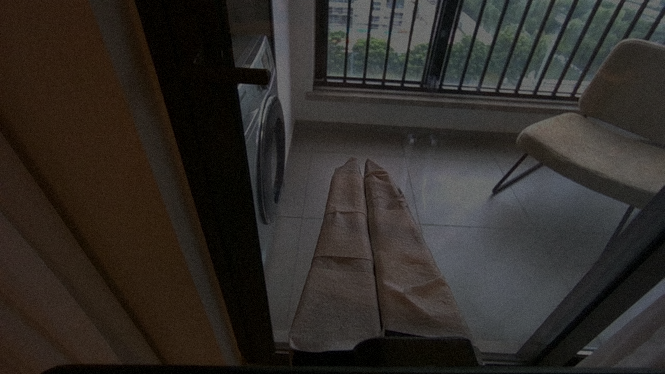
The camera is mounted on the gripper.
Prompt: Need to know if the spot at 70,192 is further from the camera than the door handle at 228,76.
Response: Yes

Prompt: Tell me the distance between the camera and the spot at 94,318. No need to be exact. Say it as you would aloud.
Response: Six hundred ninety-eight millimetres

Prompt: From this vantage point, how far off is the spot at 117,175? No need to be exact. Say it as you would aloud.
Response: Five hundred thirty-two millimetres

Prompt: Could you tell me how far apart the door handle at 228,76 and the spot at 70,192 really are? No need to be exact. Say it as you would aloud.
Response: Three hundred sixty-two millimetres

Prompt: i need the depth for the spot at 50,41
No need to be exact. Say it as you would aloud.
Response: Four hundred three millimetres

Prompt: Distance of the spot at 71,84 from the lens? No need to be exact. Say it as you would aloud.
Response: Four hundred thirty-seven millimetres

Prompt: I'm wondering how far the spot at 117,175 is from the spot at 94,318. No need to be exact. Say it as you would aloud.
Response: Three hundred sixty-seven millimetres

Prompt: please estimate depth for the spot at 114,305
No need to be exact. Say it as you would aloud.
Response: Seven hundred thirty-nine millimetres

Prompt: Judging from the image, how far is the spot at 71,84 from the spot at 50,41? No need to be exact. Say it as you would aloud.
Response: Fifty-three millimetres

